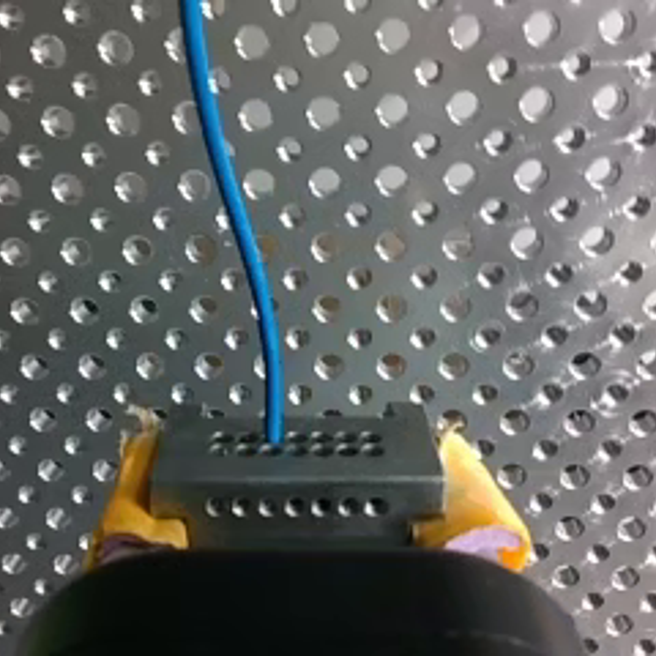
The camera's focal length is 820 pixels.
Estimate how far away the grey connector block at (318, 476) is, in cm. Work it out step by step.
Real size ≈ 4.1 cm
Opposite edges: (151, 476), (441, 476)
Size in the image = 441 − 151 = 290 px
Depth = focal length × real size / size in the image = 820 × 4.1 / 290 = 11.6 cm
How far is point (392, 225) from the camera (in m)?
0.251
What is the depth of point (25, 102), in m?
0.248
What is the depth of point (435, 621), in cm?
7.7
